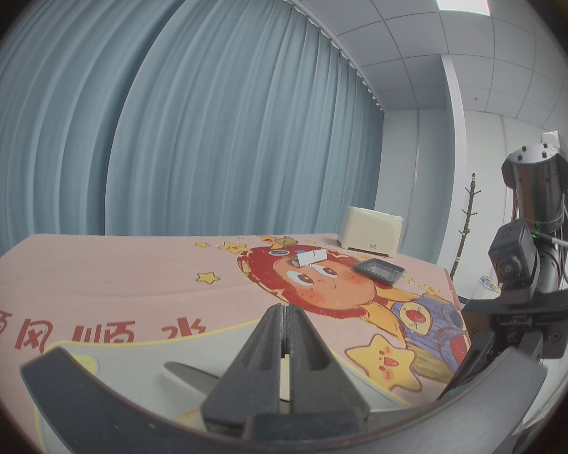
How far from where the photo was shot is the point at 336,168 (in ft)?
5.394

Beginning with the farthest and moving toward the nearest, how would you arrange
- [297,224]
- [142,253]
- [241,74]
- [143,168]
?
[297,224] → [241,74] → [143,168] → [142,253]

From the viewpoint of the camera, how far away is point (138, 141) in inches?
22.30

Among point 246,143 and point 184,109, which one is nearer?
point 184,109

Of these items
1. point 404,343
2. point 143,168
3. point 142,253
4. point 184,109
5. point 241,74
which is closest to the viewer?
point 404,343

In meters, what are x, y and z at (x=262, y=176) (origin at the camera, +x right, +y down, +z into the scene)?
(-0.149, -0.356, 1.133)

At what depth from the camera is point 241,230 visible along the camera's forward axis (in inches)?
42.86

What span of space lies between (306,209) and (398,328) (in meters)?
1.329

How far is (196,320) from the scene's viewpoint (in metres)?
0.148

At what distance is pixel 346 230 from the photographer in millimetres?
591

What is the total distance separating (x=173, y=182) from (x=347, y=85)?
2148mm

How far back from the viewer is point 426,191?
2015 mm

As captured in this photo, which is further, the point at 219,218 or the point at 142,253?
the point at 219,218

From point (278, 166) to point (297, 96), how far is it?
2.115 feet

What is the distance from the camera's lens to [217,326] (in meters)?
0.148

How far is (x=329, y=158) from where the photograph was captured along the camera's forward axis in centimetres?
153.9

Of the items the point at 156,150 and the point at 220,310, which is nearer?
the point at 220,310

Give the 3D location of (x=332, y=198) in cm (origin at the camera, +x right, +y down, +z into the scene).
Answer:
(51.2, -30.3, 169.7)

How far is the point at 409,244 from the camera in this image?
2215mm

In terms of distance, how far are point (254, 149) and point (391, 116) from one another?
2.907 meters

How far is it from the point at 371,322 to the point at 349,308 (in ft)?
0.124

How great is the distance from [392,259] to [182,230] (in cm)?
101.8

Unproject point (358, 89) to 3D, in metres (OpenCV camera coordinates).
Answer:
(1.029, -1.864, 1.700)
